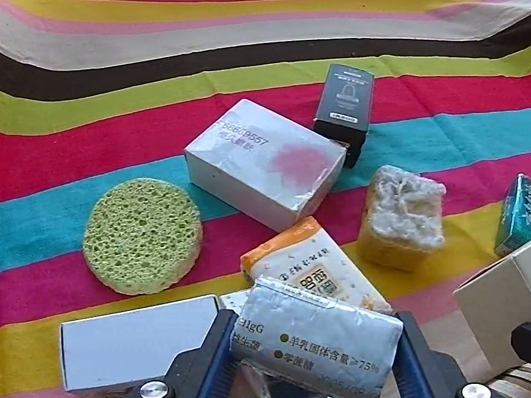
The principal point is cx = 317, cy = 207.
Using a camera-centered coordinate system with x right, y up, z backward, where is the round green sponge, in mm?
(-103, -7, -214)

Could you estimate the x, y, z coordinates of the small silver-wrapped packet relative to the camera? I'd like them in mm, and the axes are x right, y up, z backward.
(6, -34, -96)

